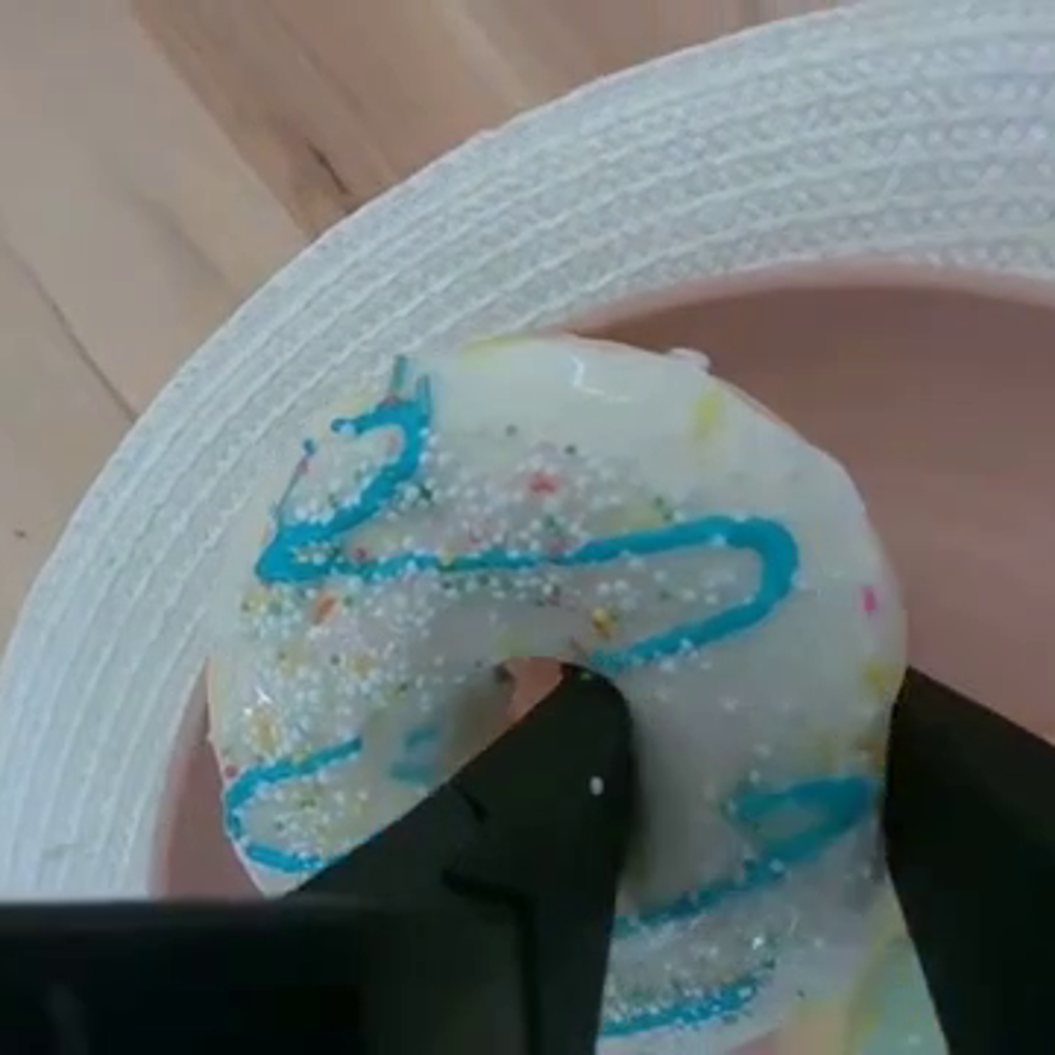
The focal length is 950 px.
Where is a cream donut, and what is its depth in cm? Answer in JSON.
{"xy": [567, 628], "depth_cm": 9.1}
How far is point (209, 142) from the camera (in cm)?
16.2
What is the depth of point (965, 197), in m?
0.14
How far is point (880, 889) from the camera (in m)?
0.10
